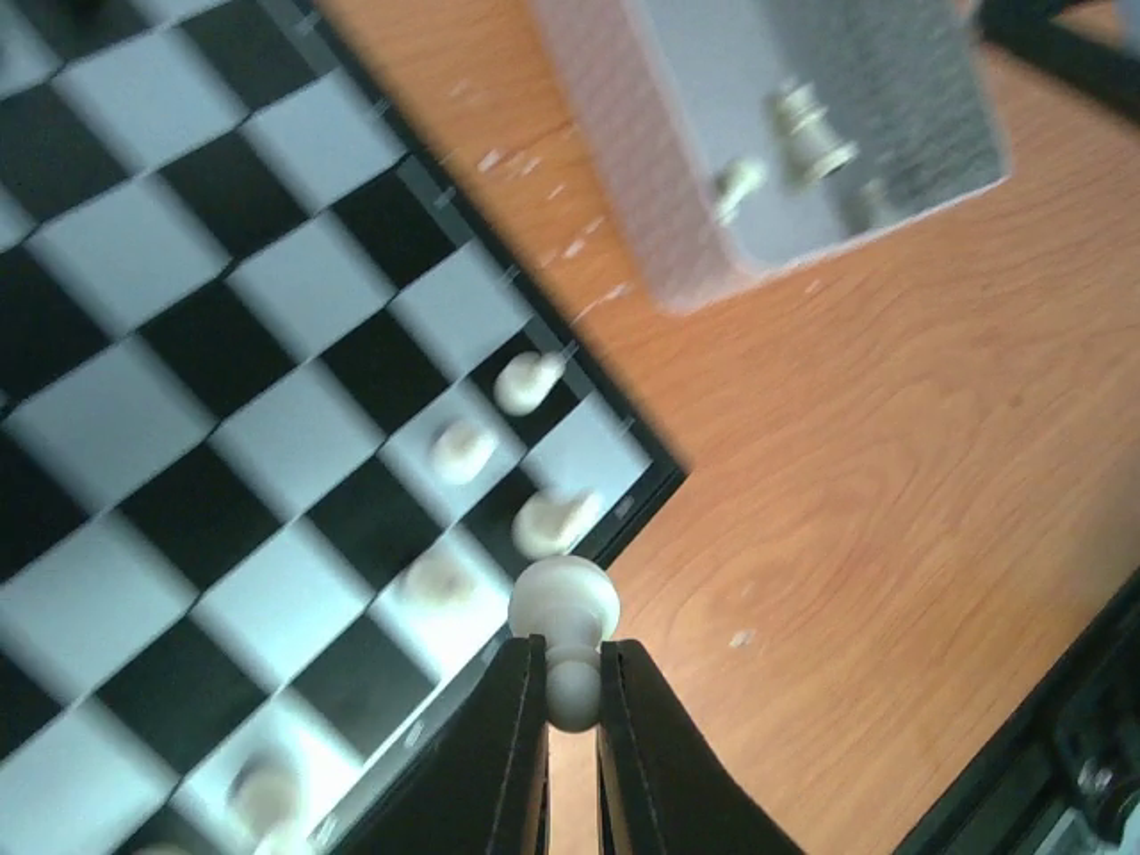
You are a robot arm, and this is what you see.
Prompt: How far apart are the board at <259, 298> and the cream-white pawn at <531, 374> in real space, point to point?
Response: Around 8 cm.

